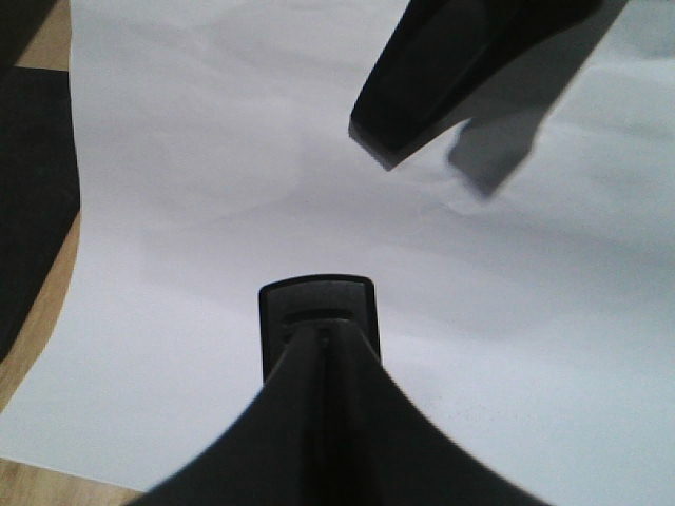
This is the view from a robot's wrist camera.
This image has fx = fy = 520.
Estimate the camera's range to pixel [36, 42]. 38.1 cm.
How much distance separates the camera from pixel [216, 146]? 30.9 cm.
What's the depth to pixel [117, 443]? 22.7 cm.
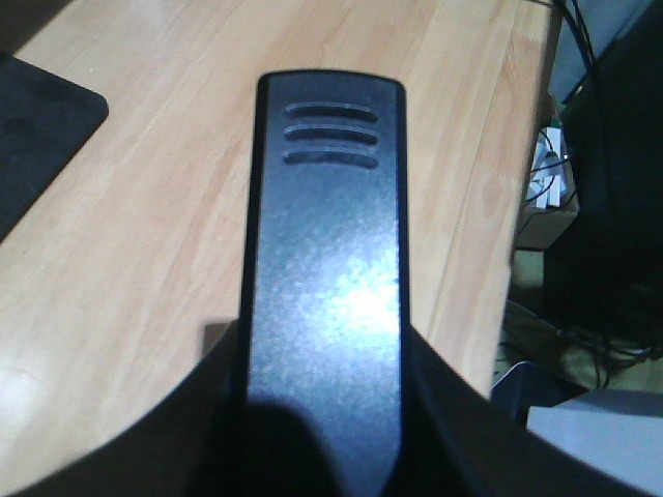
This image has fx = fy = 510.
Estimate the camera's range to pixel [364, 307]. 9.0 cm.
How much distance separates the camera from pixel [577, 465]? 6.2 cm.
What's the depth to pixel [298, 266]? 9.3 cm.
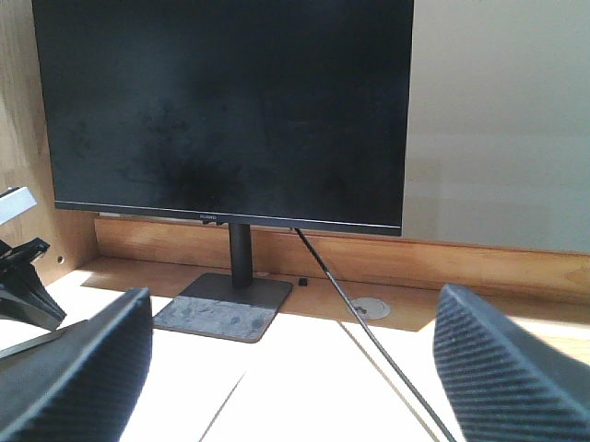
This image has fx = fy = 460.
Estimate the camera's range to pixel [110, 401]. 9.5 cm.
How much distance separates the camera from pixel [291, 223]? 61.1 cm.
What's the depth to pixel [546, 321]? 65.9 cm.
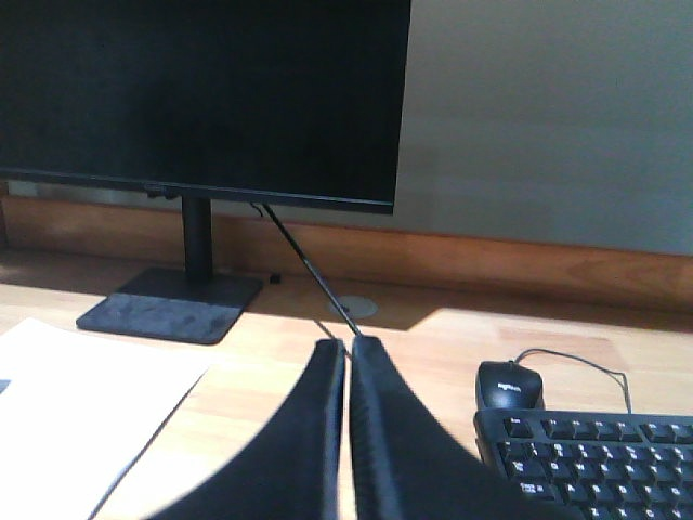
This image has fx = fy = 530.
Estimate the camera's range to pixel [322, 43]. 53.2 cm.
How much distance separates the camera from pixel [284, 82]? 54.8 cm.
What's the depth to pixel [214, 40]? 54.8 cm.
